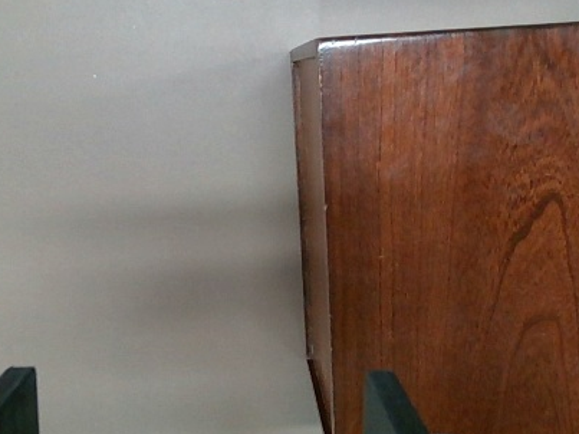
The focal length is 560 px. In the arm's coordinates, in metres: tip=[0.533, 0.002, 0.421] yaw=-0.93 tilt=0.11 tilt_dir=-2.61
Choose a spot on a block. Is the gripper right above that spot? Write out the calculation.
Block: pixel (496, 177)
Where the gripper would land: (231, 153)
Error right in the image: about 0.183 m
Error up in the image: about 0.014 m (measured parallel to the ground, though from here the point appears below the landing spot)
Image right, in the arm's axes = (cos(yaw), sin(yaw)) = (cos(-0.93), sin(-0.93)) = (0.598, -0.802)
Image up, in the arm's axes = (-sin(yaw), cos(yaw)) = (0.802, 0.598)
Move = error right * image right + error up * image up = 0.183 * (0.598, -0.802) + 0.014 * (0.802, 0.598) = (0.121, -0.138) m
New position = tip + move = (0.533, 0.002) + (0.121, -0.138) = (0.654, -0.136) m
Length of the move = sqrt(0.121^2 + (-0.138)^2) = 0.184 m
Lined up (within 0.02 m)? 0.184 >= 0.02, so no
